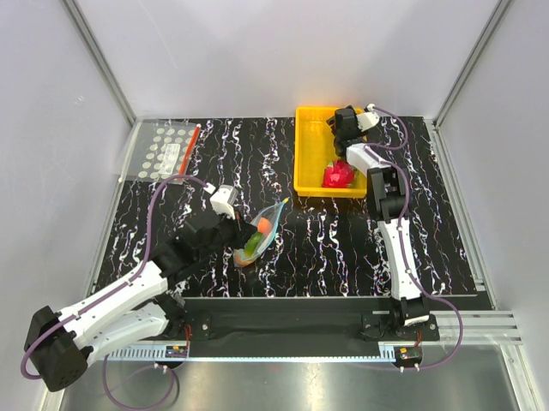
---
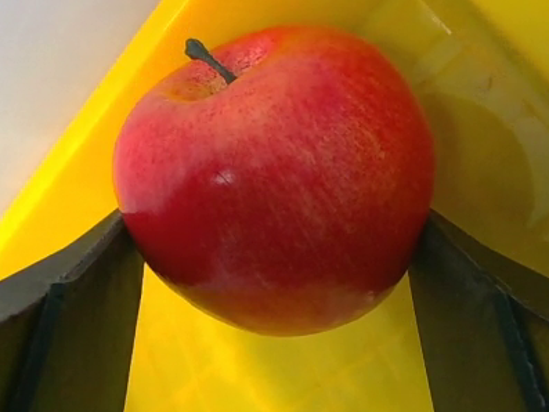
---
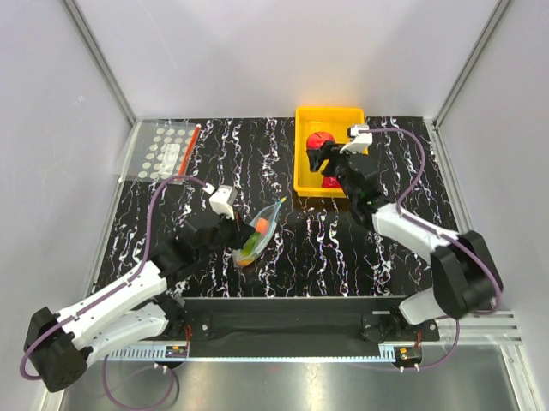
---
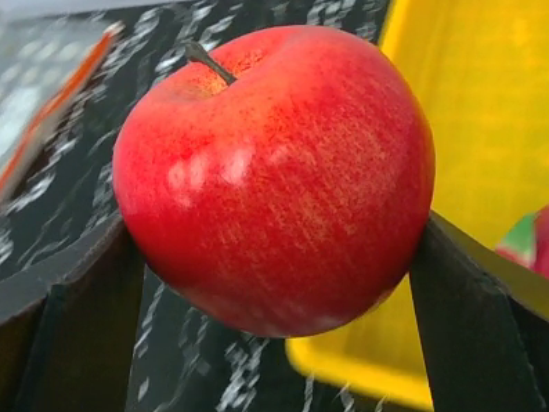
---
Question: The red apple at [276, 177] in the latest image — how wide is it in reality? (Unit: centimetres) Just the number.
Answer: 7.0

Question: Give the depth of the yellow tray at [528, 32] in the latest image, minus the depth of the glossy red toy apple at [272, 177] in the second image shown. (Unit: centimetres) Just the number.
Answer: 32.7

